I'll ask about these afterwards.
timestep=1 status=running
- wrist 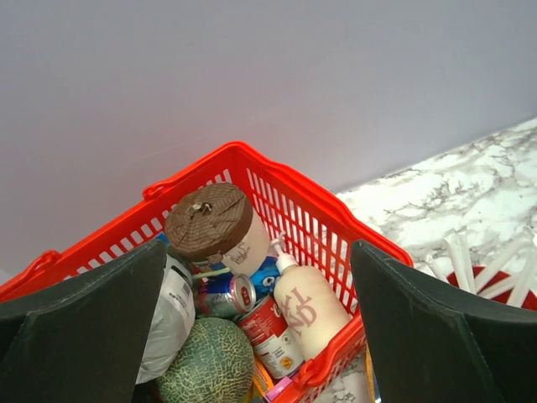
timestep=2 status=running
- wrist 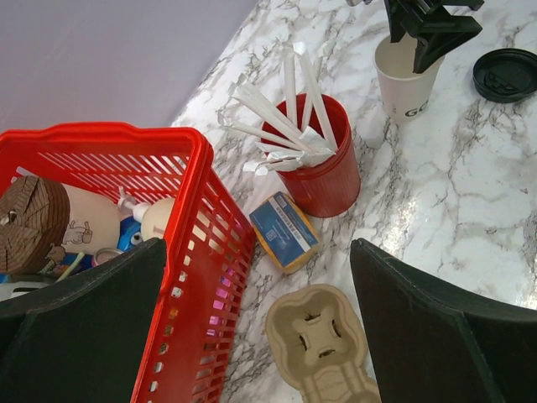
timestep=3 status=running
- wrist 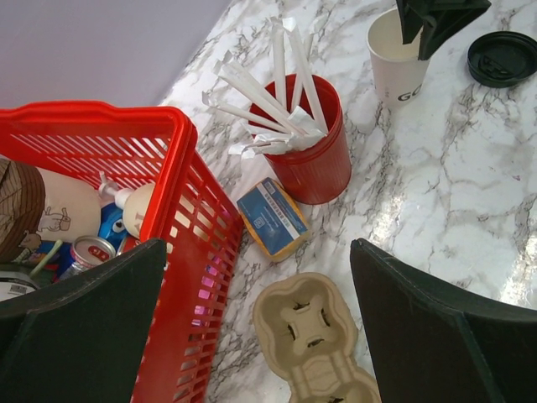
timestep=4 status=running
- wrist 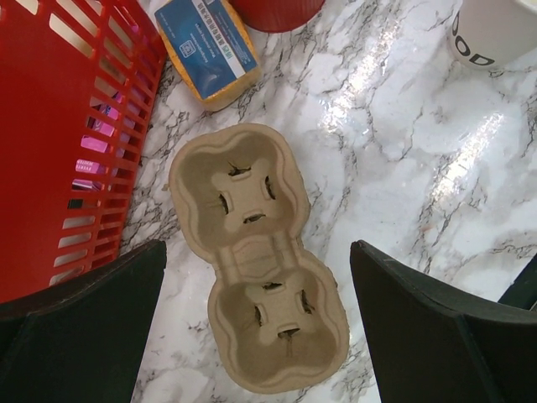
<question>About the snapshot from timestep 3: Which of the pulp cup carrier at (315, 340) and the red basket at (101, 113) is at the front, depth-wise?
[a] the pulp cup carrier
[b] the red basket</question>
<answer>[b]</answer>
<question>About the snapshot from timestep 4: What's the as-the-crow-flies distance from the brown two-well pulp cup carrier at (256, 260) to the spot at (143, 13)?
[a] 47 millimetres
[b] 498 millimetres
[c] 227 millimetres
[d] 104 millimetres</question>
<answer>[c]</answer>
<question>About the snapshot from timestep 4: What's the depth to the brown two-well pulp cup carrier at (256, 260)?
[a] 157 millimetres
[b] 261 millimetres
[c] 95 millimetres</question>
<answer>[b]</answer>
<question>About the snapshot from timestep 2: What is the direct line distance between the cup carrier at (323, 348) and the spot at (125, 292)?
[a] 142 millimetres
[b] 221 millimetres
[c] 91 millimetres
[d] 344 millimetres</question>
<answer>[d]</answer>
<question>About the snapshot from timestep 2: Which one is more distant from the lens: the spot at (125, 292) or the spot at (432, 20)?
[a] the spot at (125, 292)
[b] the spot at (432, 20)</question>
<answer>[b]</answer>
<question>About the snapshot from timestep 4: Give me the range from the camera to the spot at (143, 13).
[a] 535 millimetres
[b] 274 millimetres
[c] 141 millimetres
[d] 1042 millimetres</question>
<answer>[b]</answer>
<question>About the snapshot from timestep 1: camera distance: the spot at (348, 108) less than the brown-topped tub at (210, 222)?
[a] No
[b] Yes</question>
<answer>[a]</answer>
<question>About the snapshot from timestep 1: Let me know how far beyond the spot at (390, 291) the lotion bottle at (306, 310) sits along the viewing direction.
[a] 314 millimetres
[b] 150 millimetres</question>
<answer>[a]</answer>
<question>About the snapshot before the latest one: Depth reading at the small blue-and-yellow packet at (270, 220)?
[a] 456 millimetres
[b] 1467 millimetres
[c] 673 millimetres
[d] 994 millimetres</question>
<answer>[a]</answer>
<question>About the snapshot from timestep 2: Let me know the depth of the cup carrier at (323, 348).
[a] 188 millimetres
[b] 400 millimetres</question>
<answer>[b]</answer>
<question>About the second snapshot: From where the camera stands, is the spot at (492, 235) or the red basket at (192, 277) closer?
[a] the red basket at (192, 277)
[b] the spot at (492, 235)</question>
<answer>[a]</answer>
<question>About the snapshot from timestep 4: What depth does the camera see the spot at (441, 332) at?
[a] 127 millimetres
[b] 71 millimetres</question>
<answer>[b]</answer>
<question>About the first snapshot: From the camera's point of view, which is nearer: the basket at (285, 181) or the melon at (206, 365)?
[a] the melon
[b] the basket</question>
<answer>[a]</answer>
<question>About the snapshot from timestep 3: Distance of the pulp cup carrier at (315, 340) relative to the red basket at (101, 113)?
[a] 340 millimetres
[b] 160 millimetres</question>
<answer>[a]</answer>
